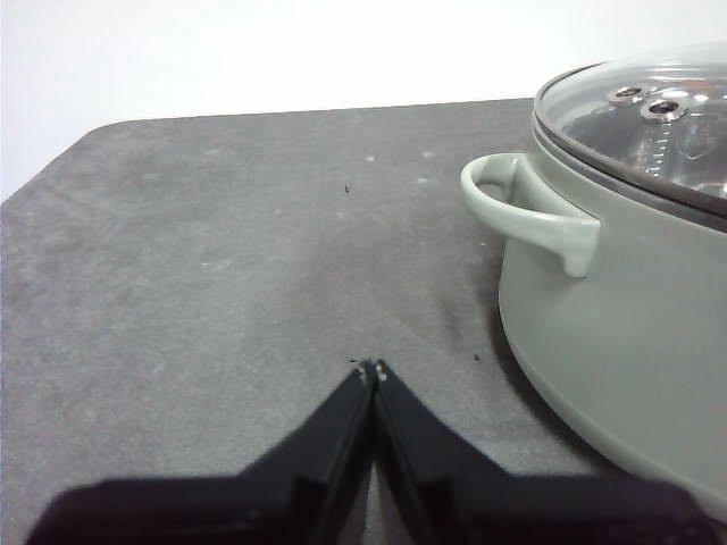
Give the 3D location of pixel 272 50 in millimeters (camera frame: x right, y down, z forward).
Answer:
(-135, -303, 702)

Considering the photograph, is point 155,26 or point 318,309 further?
point 155,26

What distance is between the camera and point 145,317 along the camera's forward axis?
34.8 cm

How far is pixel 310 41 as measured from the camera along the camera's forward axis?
27.58 inches

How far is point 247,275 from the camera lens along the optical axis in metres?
0.387

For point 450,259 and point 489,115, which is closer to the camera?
point 450,259

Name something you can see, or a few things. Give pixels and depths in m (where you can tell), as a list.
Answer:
- lid (648,126)
- dark grey table (203,260): 0.407 m

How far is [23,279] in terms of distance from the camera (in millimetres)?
396

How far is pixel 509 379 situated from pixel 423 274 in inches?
4.53

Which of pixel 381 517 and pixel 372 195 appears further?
pixel 372 195

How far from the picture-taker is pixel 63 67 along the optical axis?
0.695 m

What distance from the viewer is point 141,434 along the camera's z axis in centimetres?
26.6

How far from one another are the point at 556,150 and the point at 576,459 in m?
0.143

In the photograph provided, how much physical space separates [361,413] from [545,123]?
0.171 m

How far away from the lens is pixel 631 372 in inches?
7.55

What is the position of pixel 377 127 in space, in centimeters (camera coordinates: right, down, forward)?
(0.7, -18.9, 66.7)

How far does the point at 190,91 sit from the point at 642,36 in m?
0.639

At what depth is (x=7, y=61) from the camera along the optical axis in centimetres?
68.5
